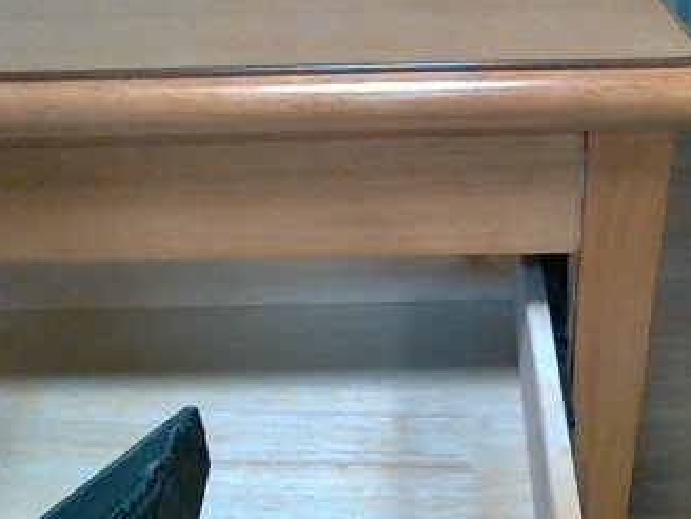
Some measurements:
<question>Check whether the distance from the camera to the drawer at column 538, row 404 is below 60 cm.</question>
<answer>yes</answer>
